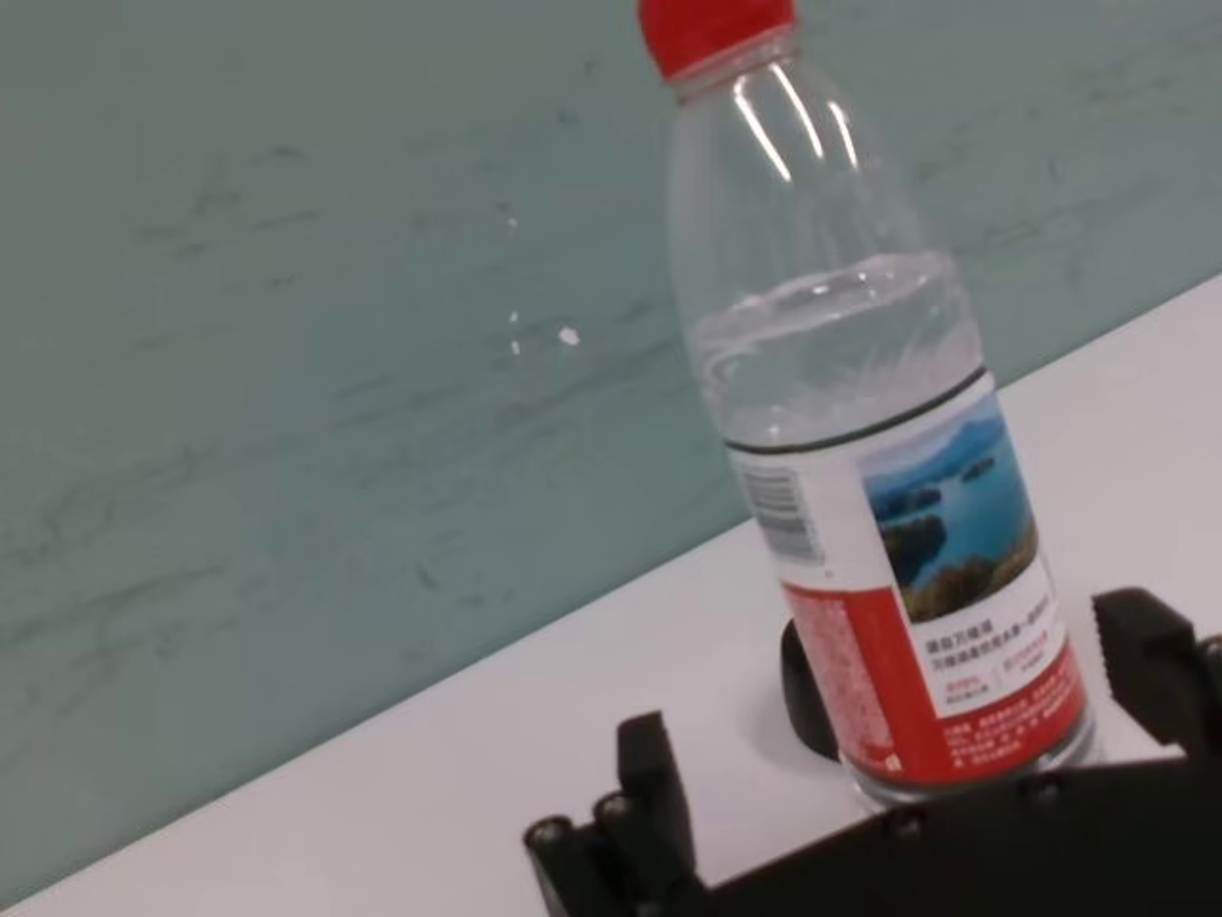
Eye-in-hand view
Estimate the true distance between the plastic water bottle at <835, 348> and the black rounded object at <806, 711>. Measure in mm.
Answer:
160
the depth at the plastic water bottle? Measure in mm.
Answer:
239
